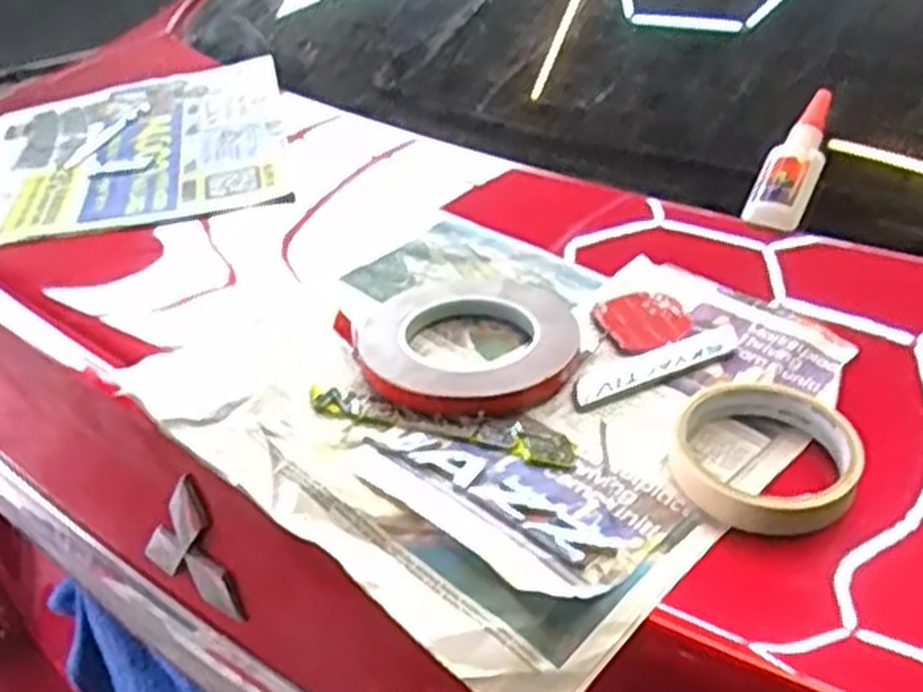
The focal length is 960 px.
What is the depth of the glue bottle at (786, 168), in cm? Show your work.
Edge pixels: (827, 88), (766, 227)
True size: about 10.6 cm
Size in the image = sqrt((827 - 766)^2 + (227 - 88)^2) = 152 px
Depth = focal length * true size / size in the image = 960 * 10.6 / 152 = 66.9 cm
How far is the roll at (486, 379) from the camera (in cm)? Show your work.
Edge pixels: (337, 333), (581, 333)
True size: about 14.0 cm
Size in the image = 581 - 337 = 244 px
Depth = focal length * true size / size in the image = 960 * 14.0 / 244 = 55.1 cm
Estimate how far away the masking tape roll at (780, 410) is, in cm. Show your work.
Edge pixels: (667, 459), (865, 459)
True size: about 9.5 cm
Size in the image = 865 - 667 = 198 px
Depth = focal length * true size / size in the image = 960 * 9.5 / 198 = 46.1 cm
